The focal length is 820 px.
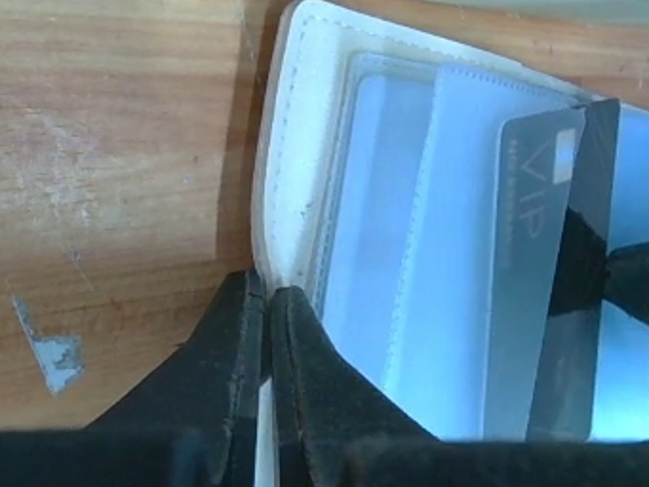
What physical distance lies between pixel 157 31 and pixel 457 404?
0.095 metres

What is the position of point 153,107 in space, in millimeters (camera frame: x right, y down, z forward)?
(-29, -23, 136)

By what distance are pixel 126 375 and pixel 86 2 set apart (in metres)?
0.063

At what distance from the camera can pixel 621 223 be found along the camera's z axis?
206 millimetres

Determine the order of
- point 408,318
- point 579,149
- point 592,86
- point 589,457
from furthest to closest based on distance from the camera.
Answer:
point 592,86 > point 579,149 > point 408,318 > point 589,457

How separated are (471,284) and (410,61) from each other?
0.154ft

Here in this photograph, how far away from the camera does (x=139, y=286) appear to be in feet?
0.461

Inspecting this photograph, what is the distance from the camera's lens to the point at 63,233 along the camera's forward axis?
13.1cm

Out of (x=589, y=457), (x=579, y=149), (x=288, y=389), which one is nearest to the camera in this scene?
(x=589, y=457)

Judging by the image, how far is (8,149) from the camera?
0.403 ft

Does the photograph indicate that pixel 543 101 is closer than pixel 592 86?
Yes

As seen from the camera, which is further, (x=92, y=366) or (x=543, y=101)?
(x=543, y=101)

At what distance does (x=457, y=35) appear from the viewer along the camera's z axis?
17.4cm

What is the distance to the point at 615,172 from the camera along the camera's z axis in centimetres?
20.3

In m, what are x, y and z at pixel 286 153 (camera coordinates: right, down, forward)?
(-0.007, -0.016, 0.146)

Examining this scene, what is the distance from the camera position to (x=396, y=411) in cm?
9.1

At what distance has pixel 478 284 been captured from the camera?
172mm

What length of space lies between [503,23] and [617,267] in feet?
0.208

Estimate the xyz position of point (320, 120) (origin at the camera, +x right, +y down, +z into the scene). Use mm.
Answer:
(-1, -22, 149)

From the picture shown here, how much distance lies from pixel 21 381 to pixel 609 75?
156 millimetres

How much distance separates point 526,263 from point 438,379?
32 mm

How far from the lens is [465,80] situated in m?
0.166
